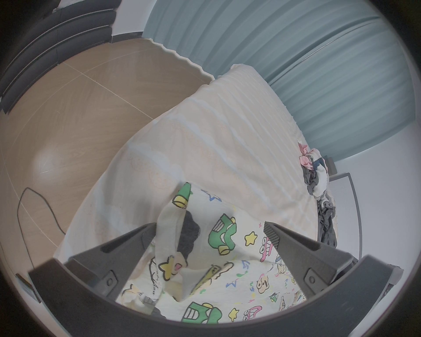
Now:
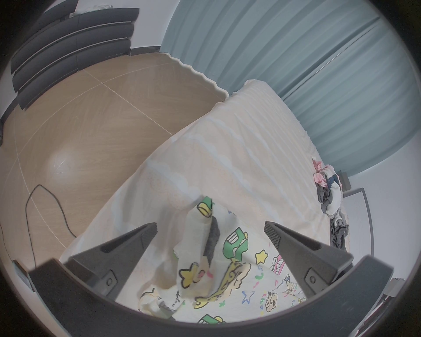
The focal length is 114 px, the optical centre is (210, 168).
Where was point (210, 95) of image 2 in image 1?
[195, 80]
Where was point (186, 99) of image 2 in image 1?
[169, 84]
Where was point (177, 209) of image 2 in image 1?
[160, 188]
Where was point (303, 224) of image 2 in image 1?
[290, 203]
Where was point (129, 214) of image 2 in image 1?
[111, 196]
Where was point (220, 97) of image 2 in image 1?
[205, 81]
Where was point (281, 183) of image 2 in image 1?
[266, 163]
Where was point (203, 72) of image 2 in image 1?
[187, 56]
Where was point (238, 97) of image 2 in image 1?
[222, 80]
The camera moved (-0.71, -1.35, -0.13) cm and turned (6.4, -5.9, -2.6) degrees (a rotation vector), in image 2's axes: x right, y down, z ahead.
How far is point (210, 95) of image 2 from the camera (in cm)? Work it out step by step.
Same point in image 1: (195, 80)
Lens distortion: too large to triangulate
Estimated depth ≈ 106.1 cm
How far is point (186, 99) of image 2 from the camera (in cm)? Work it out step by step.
Same point in image 1: (169, 84)
Lens distortion: too large to triangulate
Estimated depth ≈ 85.3 cm
